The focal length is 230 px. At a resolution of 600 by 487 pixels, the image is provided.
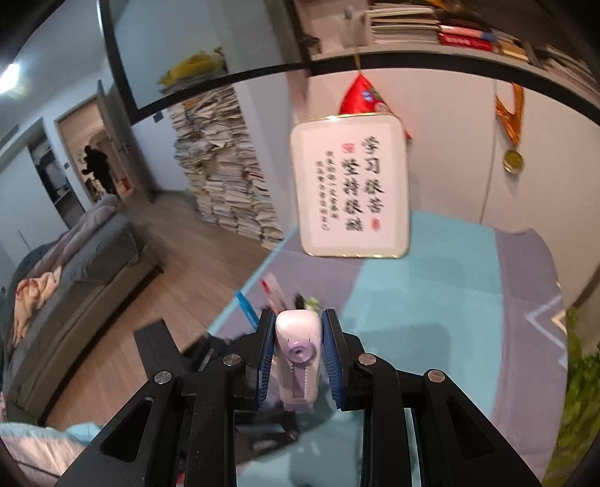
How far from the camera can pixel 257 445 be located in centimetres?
13.7

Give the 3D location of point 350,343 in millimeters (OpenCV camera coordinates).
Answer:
(23, 39, 96)

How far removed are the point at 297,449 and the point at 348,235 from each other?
0.33 meters

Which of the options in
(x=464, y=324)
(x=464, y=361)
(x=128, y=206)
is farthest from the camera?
(x=128, y=206)

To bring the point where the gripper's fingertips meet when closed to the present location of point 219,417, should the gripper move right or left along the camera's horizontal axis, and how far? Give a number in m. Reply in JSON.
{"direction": "left", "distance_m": 0.024}

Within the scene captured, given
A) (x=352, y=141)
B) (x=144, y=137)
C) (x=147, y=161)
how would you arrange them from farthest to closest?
1. (x=147, y=161)
2. (x=144, y=137)
3. (x=352, y=141)

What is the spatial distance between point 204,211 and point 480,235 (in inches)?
66.84

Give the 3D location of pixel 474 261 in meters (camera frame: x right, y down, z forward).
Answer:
(0.310, 0.009, 0.321)

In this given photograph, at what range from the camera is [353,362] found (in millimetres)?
82

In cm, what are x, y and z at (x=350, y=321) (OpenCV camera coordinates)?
(7.4, 9.3, 31.4)

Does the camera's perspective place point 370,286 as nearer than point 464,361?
No

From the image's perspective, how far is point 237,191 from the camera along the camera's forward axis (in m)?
1.20

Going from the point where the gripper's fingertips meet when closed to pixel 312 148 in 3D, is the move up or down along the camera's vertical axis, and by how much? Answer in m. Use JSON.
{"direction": "up", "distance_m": 0.217}

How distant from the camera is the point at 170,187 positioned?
8.218 ft

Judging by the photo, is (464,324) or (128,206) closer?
(464,324)

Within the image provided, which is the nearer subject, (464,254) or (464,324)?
(464,324)

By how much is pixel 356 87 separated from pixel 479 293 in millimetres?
517

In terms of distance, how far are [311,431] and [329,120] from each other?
1.463 feet

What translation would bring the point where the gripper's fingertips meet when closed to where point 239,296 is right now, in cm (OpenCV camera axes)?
(-5.8, 0.3, 8.9)

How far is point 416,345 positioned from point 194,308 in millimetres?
1108

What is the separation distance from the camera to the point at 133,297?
127.4 cm

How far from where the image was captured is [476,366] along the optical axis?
0.21 meters

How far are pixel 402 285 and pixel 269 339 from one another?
29.2 centimetres

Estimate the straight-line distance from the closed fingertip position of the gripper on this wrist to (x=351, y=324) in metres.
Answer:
0.20

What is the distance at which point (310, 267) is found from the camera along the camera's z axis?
0.41 metres

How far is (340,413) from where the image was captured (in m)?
0.22

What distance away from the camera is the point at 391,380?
69 millimetres
